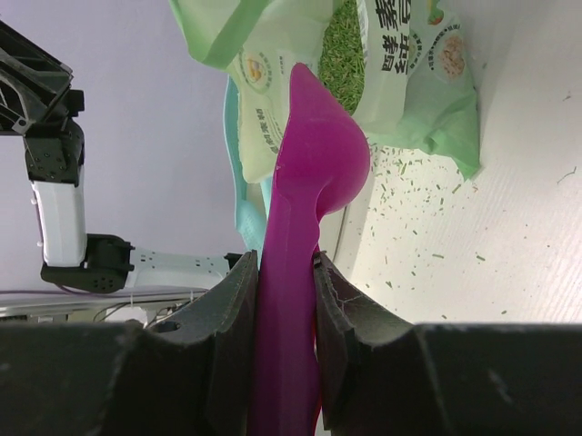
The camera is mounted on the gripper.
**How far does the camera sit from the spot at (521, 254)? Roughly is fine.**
30 cm

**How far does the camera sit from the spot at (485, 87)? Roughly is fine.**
33 cm

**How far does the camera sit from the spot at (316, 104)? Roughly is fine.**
18 cm

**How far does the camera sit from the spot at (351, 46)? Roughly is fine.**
38 cm

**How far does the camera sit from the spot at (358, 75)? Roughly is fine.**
39 cm

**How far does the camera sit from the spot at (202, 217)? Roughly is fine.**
103 cm

